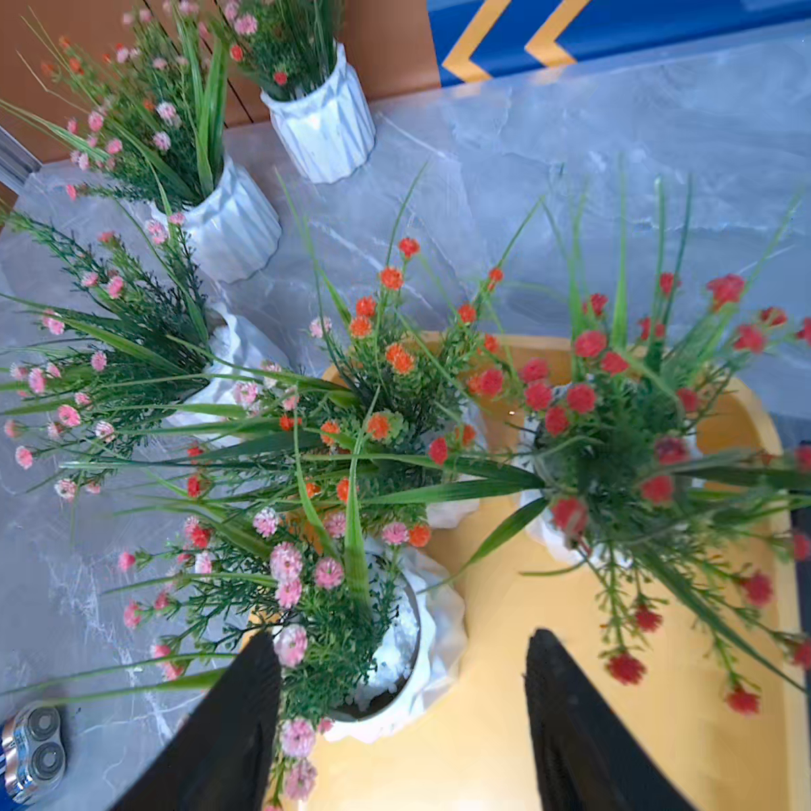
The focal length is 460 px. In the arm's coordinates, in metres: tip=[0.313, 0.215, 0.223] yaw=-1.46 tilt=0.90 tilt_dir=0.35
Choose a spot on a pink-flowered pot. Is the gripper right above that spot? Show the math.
Pink-flowered pot: at (444, 626)
Where the gripper would land: (499, 624)
Error right in the image ≈ -0.022 m
Error up in the image ≈ 0.000 m
Image right, in the arm's axes = (cos(yaw), sin(yaw)) = (cos(-1.46), sin(-1.46)) = (0.111, -0.994)
Image up, in the arm's axes = (-sin(yaw), cos(yaw)) = (0.994, 0.111)
Move = error right * image right + error up * image up = -0.022 * (0.111, -0.994) + 0.000 * (0.994, 0.111) = (-0.002, 0.022) m
Goal = tip + move = (0.313, 0.215) + (-0.002, 0.022) = (0.311, 0.237) m
Distance to move = sqrt((-0.002)^2 + 0.022^2) = 0.022 m
Lined up (within 0.02 m)? 0.022 >= 0.02, so no
